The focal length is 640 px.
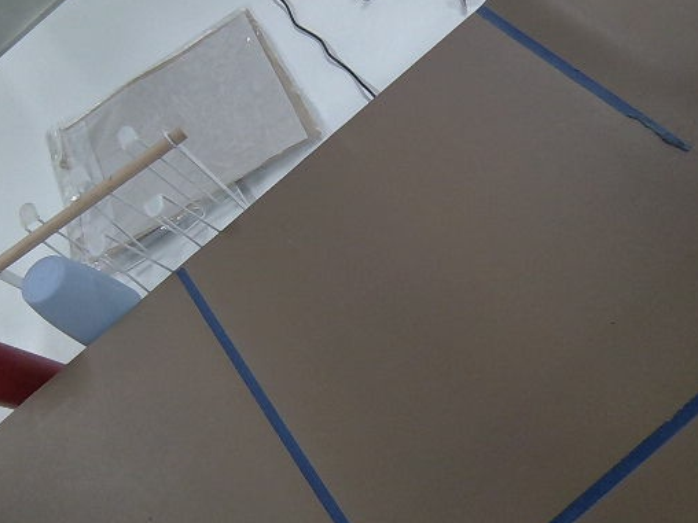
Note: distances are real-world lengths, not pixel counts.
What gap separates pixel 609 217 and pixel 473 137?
145mm

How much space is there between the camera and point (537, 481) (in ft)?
1.497

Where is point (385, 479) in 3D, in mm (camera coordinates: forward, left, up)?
(495, -28, -171)

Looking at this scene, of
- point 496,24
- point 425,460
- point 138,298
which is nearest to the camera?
point 425,460

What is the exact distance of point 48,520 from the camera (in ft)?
1.921

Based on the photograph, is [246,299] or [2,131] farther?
[2,131]

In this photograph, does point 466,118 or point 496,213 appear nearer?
point 496,213

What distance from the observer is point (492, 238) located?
54.3cm

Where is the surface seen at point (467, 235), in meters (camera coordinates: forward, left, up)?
(0.553, -0.103, 0.023)

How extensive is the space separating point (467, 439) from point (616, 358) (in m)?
0.127

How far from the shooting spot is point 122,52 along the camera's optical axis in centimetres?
98.2

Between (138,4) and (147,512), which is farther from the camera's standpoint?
(138,4)

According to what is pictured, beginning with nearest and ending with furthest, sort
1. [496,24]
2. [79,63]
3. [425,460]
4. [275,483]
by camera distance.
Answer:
[425,460]
[275,483]
[496,24]
[79,63]

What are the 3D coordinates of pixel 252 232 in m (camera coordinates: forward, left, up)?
(0.635, 0.096, 0.028)

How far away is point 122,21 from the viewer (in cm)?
101.4

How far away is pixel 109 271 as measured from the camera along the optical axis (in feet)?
2.629

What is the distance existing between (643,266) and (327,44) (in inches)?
20.47

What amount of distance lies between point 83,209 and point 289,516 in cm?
35.3

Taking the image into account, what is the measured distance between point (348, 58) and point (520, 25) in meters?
0.262

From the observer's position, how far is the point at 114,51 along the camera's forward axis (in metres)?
0.991

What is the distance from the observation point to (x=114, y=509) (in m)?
0.567

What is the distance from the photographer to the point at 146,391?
0.605 meters

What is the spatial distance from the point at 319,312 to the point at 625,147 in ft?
0.978
